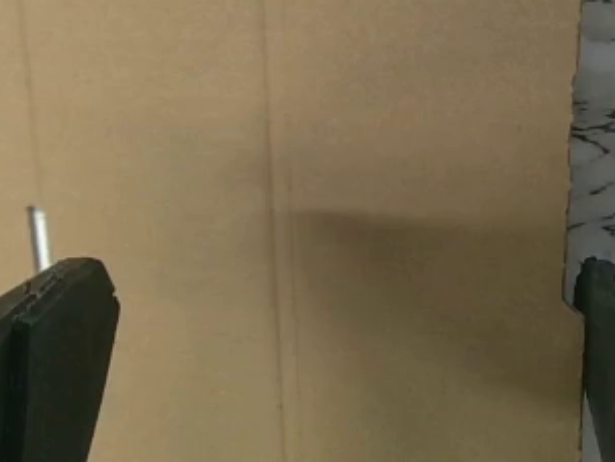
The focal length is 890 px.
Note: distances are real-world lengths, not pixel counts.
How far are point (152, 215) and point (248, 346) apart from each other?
0.112ft

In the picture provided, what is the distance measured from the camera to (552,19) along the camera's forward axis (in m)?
0.14

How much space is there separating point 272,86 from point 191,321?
5.5 cm

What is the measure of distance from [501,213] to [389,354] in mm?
37

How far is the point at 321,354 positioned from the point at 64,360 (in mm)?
63

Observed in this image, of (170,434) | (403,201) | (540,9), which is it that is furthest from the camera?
(170,434)

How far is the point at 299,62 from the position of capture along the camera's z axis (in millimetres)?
165

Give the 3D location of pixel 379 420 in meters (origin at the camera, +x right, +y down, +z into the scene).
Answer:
(0.015, 0.037, 0.179)

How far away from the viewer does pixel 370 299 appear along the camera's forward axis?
172 millimetres

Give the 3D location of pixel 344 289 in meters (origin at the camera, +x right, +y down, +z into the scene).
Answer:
(0.008, 0.011, 0.174)

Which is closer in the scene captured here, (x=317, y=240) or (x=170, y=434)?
(x=317, y=240)

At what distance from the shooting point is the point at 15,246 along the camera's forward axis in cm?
21.0

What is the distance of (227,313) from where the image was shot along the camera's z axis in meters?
0.19

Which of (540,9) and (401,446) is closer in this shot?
(540,9)

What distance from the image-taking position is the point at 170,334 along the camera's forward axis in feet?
0.64

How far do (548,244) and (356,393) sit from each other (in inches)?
2.01

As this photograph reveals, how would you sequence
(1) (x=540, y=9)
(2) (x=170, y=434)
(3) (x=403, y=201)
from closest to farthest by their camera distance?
(1) (x=540, y=9) → (3) (x=403, y=201) → (2) (x=170, y=434)

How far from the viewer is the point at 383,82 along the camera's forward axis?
0.522 ft

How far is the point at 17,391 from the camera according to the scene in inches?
4.50

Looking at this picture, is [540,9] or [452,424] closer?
[540,9]

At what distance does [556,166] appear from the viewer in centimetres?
14.9

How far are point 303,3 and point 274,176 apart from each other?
34 mm

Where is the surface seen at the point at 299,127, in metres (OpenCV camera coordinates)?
(-0.001, -0.020, 0.169)
